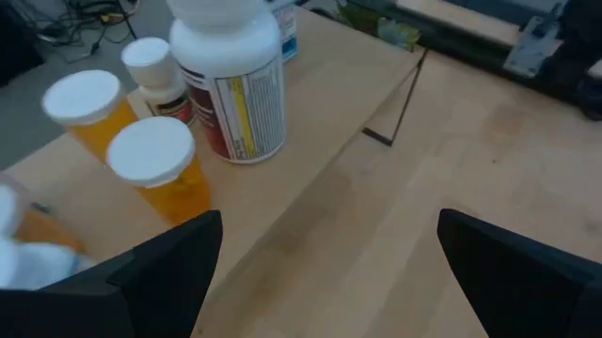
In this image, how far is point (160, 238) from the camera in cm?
8.3

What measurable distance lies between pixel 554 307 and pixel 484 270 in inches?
0.80

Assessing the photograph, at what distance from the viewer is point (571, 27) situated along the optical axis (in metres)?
0.445

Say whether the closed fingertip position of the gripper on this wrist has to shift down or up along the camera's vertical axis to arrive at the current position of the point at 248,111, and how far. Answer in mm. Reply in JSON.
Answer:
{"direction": "up", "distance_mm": 57}

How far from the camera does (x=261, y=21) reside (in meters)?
0.163

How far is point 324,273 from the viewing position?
335 mm

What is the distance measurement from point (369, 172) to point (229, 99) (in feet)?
0.895

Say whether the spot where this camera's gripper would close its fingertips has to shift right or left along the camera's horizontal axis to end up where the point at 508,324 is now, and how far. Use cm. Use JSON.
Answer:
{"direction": "right", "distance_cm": 4.1}

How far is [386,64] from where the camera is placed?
0.311 m

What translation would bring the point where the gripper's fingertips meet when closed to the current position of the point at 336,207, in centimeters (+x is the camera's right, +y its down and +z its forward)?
(3.1, 2.6, 27.4)

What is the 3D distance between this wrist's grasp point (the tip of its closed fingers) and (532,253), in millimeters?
59

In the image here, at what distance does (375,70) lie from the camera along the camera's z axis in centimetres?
30.5

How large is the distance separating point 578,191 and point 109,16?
267.9 centimetres

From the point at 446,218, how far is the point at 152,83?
0.691ft

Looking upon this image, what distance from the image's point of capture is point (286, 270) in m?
0.337

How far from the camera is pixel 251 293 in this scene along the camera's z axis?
0.322m

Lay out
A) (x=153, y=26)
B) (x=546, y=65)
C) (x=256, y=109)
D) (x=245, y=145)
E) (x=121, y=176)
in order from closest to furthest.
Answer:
(x=121, y=176)
(x=256, y=109)
(x=245, y=145)
(x=546, y=65)
(x=153, y=26)

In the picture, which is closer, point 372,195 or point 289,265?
point 289,265

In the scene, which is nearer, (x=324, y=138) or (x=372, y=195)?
(x=324, y=138)

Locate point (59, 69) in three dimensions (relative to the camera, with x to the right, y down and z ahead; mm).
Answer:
(-1505, -631, 1859)

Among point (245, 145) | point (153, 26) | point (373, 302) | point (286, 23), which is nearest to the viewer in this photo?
point (245, 145)

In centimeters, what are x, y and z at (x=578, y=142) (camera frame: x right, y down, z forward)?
(40.1, -4.3, 44.0)

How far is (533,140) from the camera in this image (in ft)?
1.455

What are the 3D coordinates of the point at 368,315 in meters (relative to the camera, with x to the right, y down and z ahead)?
(0.066, 0.148, 0.310)

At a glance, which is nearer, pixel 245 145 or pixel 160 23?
pixel 245 145

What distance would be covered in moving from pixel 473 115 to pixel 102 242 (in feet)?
1.648

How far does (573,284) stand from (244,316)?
11.90 inches
